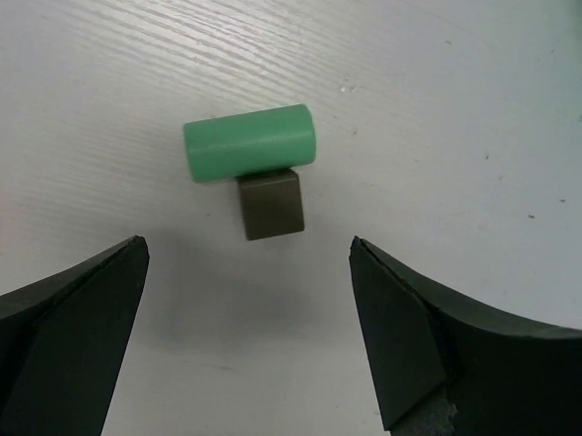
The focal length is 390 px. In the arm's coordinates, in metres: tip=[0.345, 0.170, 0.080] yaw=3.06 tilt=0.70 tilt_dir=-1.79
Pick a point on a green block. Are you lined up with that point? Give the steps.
Green block: at (227, 147)
Going straight down, the gripper lands at: (242, 222)
Offset right in the picture ≈ -0.006 m
Offset up in the picture ≈ 0.036 m
Picture right, in the arm's axes = (cos(yaw), sin(yaw)) = (cos(3.06), sin(3.06)) = (-0.997, 0.082)
Picture up, in the arm's axes = (-sin(yaw), cos(yaw)) = (-0.082, -0.997)
Move = offset right · picture right + offset up · picture up = -0.006 · (-0.997, 0.082) + 0.036 · (-0.082, -0.997) = (0.003, -0.036) m
Target = tip + move = (0.345, 0.170) + (0.003, -0.036) = (0.348, 0.134) m
Distance to move = √(0.003² + (-0.036)²) = 0.036 m
Lined up (within 0.02 m)? 0.036 ≥ 0.02, so no
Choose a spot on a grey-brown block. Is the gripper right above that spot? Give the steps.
Grey-brown block: at (269, 195)
Going straight down, the gripper lands at: (242, 222)
Offset right in the picture ≈ 0.013 m
Offset up in the picture ≈ 0.013 m
Picture right, in the arm's axes = (cos(yaw), sin(yaw)) = (cos(3.06), sin(3.06)) = (-0.997, 0.082)
Picture up, in the arm's axes = (-sin(yaw), cos(yaw)) = (-0.082, -0.997)
Move = offset right · picture right + offset up · picture up = 0.013 · (-0.997, 0.082) + 0.013 · (-0.082, -0.997) = (-0.014, -0.012) m
Target = tip + move = (0.345, 0.170) + (-0.014, -0.012) = (0.331, 0.158) m
Distance to move = √((-0.014)² + (-0.012)²) = 0.018 m
Lined up (within 0.02 m)? 0.018 < 0.02, so yes
